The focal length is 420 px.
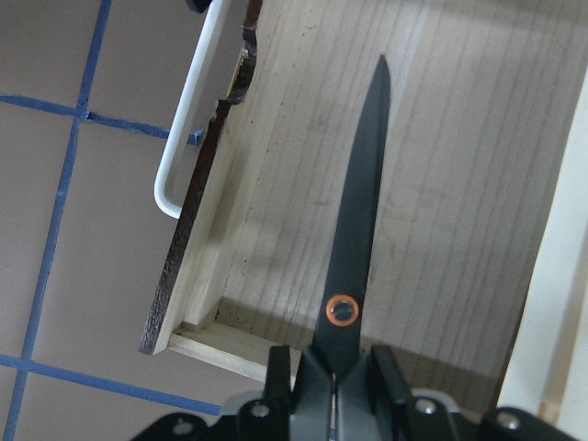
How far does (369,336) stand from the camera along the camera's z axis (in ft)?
0.913

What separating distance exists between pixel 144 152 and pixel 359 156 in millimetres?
302

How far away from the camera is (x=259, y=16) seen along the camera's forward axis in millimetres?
226

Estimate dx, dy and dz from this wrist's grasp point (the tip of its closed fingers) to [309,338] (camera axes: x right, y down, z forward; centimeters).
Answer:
(-0.4, 2.1, 12.2)

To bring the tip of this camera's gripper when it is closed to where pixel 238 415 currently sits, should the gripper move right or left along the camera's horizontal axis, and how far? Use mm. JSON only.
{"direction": "left", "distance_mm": 28}

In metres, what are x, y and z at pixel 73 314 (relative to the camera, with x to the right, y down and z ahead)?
(-0.213, 0.090, 0.402)

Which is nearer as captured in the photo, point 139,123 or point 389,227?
point 389,227

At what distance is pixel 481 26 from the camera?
281 millimetres

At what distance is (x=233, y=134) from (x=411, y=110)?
123 mm

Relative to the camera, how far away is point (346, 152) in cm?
28.6

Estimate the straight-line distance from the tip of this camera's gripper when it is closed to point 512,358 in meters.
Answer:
0.080

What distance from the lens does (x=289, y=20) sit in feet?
0.865

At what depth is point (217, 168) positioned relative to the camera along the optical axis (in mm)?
232

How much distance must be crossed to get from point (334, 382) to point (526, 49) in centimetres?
25.1

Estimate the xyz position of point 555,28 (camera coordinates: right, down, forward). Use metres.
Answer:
(0.168, -0.125, 0.276)

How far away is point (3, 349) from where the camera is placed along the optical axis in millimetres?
402

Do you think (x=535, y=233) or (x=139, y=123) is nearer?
(x=535, y=233)

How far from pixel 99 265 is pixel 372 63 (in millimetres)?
304

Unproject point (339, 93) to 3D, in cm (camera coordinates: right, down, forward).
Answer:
(2.8, -8.6, 28.8)

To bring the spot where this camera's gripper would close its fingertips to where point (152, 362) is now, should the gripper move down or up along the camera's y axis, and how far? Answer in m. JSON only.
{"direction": "down", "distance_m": 0.076}

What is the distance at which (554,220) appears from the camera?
18.3cm

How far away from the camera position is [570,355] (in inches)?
6.24

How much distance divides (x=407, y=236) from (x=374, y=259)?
26mm

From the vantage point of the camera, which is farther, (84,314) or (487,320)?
(84,314)

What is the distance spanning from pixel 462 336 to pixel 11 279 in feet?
1.318
